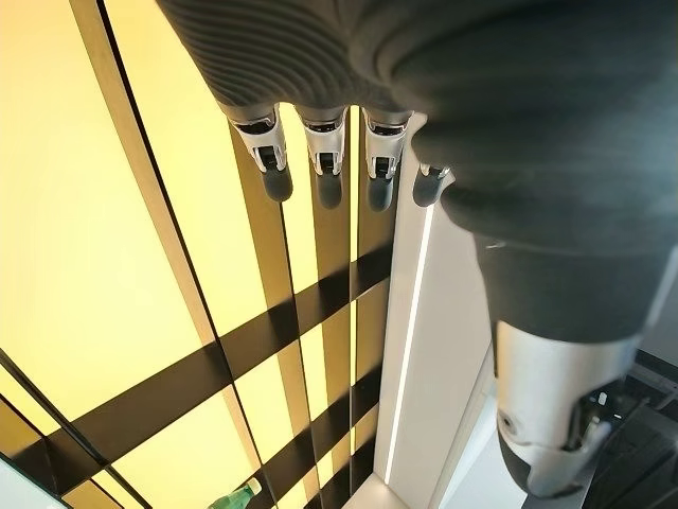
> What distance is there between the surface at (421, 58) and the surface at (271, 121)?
It's about 6.7 cm.
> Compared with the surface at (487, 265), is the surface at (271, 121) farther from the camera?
yes
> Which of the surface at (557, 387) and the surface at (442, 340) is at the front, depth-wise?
I'd say the surface at (557, 387).
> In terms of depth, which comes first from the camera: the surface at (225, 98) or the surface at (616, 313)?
The nearer one is the surface at (616, 313).
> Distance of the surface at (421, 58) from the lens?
It's roughly 5.8 cm from the lens.
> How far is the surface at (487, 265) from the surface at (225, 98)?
8.4 cm or so.
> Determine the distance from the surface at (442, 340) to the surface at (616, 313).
Around 98.3 cm, point to point.
